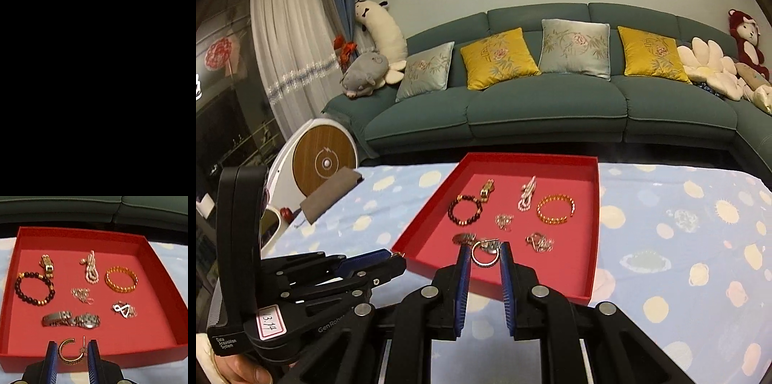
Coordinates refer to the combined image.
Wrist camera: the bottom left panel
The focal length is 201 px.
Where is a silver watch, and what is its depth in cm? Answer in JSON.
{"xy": [71, 319], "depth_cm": 26.4}
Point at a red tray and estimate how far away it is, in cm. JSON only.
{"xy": [116, 337], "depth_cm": 25.9}
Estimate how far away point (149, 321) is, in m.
0.285
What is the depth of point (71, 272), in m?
0.335
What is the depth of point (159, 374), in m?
0.228
